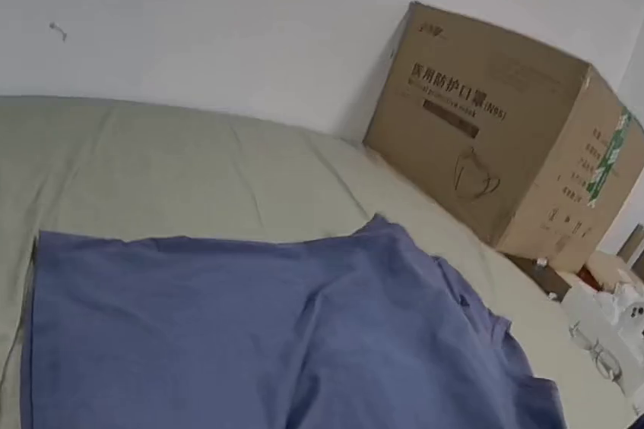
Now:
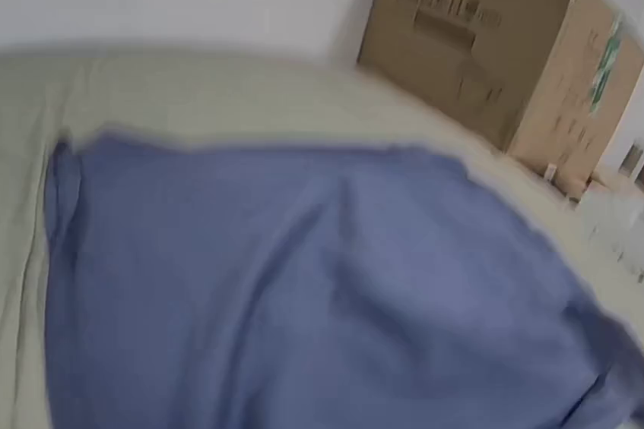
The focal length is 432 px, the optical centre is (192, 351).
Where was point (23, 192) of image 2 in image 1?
[15, 273]
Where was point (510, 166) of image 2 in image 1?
[498, 265]
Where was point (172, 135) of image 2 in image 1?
[160, 223]
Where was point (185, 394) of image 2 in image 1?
out of view
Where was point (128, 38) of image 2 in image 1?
[143, 99]
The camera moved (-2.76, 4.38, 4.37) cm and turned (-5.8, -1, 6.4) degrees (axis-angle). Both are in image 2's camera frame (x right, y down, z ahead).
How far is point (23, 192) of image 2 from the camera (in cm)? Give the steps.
In image 1: (15, 273)
Lens distortion: too large to triangulate
Estimated depth ≈ 34.8 cm
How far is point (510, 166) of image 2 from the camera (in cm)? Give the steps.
In image 1: (498, 265)
Lens distortion: too large to triangulate
Estimated depth ≈ 69.0 cm
